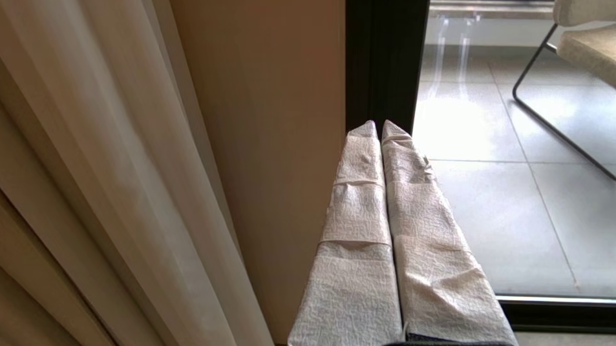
Between the surface at (159, 134) and the surface at (598, 34), which is further from where the shot was taken?
a. the surface at (159, 134) b. the surface at (598, 34)
Answer: b.
I need to know if the surface at (61, 126) is closer than 60 cm to the camera.
a. No b. Yes
Answer: b.
Quick one: depth of the surface at (574, 327)?
a. 105.9 cm b. 171.6 cm
Answer: a.
Could you estimate how far the surface at (258, 52) is from the camera?
a. 173.3 cm b. 91.8 cm c. 25.8 cm d. 48.6 cm
Answer: d.
Check whether the distance from the camera to the surface at (278, 152) exceeds 100 cm.
a. No b. Yes
Answer: a.
